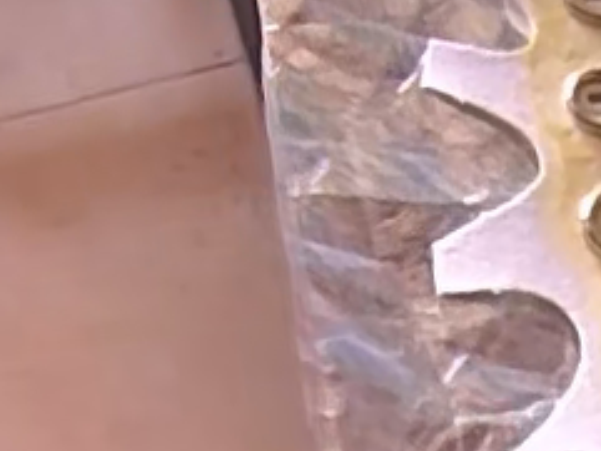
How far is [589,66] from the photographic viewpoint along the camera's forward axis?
1.201 ft

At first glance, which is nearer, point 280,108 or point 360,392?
point 360,392

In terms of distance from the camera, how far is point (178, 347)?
1.169 meters

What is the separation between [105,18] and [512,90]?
93.8cm

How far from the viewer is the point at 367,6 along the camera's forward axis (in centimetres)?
37.9

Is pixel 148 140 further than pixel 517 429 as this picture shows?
Yes

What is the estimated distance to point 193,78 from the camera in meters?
1.205

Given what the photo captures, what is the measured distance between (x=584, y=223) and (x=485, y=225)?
2.5 centimetres

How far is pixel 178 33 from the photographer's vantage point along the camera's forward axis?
4.008 feet

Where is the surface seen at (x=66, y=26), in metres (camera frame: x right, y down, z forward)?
(-0.212, -0.181, 1.255)

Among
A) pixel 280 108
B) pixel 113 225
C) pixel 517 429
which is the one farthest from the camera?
pixel 113 225

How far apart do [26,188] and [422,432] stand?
0.876 m

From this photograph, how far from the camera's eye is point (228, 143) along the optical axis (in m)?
1.198

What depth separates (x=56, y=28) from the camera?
4.127 feet

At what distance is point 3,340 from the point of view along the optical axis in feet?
3.829

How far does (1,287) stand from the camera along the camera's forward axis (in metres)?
1.150

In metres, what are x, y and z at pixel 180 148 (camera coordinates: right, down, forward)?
(-0.103, -0.067, 1.195)

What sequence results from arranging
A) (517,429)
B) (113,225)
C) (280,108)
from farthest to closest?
(113,225)
(280,108)
(517,429)

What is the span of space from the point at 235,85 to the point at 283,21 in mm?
831

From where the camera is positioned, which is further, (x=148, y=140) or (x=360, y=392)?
(x=148, y=140)

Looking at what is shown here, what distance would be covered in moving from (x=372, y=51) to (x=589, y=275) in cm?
8.6

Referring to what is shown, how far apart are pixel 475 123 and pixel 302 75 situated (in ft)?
0.157

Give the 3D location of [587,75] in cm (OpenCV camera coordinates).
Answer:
(7.6, -3.9, 36.4)
